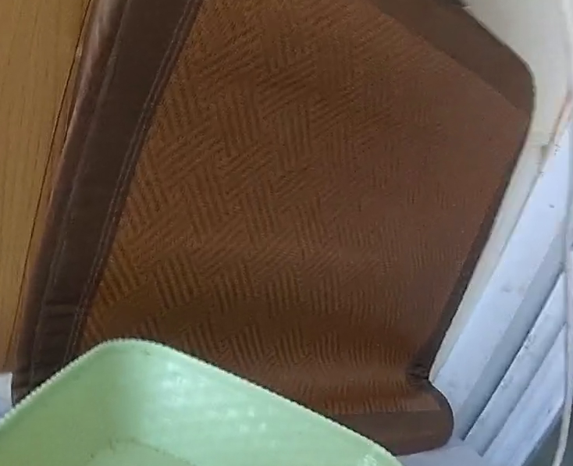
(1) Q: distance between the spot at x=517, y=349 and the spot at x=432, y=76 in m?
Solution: 0.309
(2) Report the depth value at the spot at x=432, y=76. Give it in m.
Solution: 0.359
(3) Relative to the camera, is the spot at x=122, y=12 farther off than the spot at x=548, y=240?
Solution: no
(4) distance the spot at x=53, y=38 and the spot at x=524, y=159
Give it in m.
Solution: 0.416
